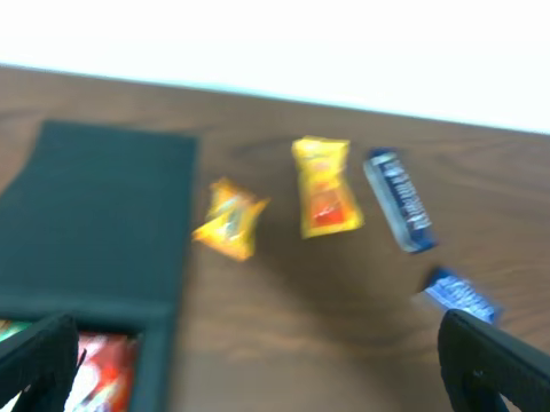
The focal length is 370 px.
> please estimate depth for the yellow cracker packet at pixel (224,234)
414 mm
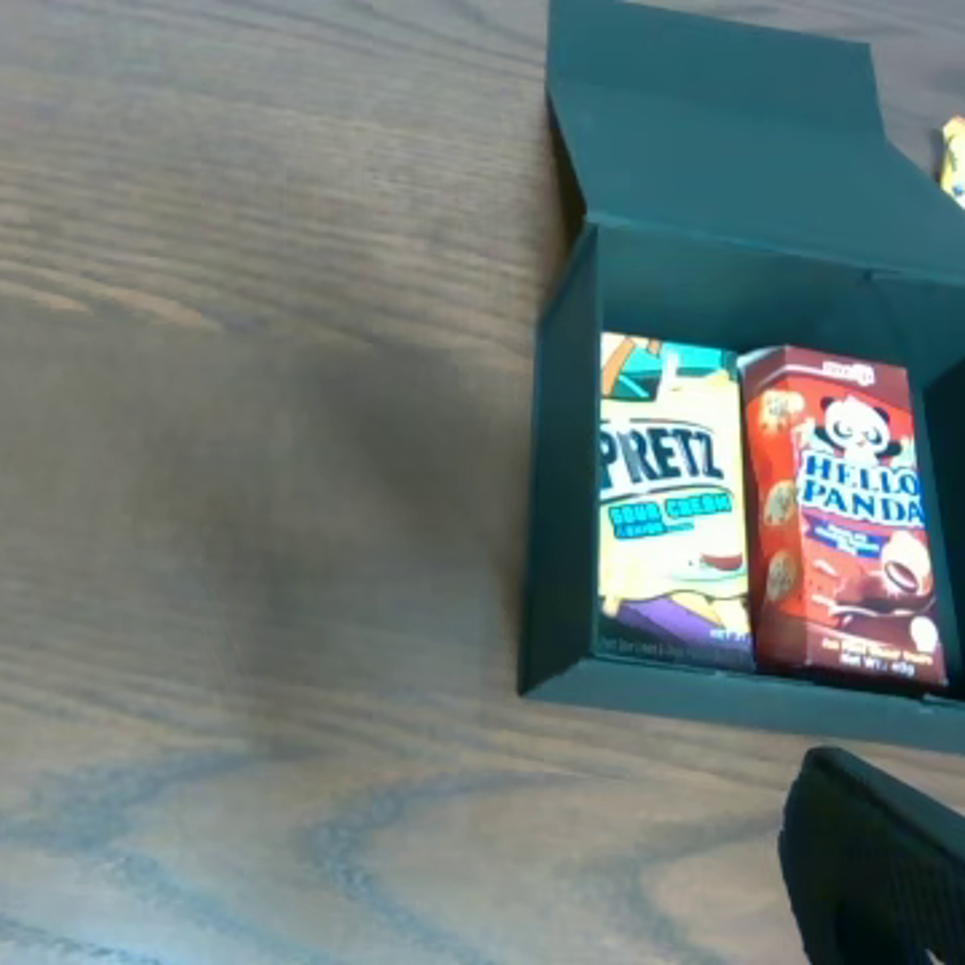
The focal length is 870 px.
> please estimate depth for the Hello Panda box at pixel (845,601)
330 mm
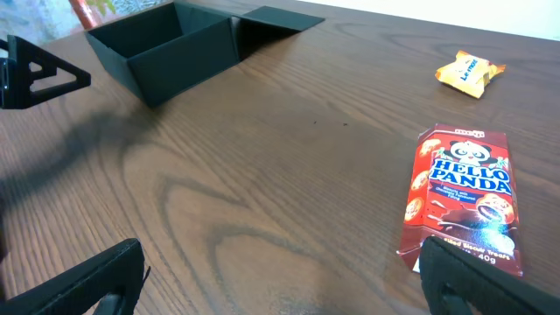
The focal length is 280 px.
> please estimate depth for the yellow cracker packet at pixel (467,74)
366 mm
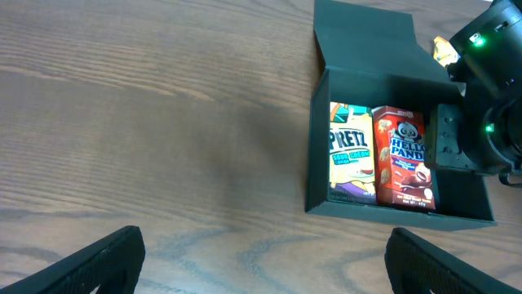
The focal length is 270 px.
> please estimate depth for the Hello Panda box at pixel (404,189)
327 mm
